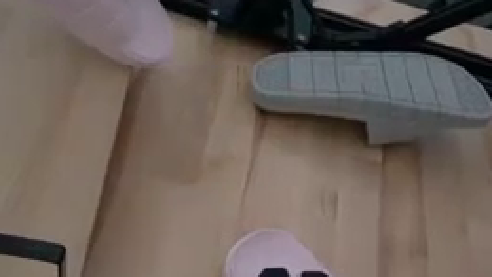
[request] How long is the grey slide please? Give it in m. Roughly is fine.
[reply] Roughly 0.25 m.
[request] depth of the grey slide
Give it in m. Roughly is fine.
[reply] Roughly 0.64 m.
[request] Tell me how wide the grey slide is. Give it in m. Roughly is fine.
[reply] Roughly 0.10 m.
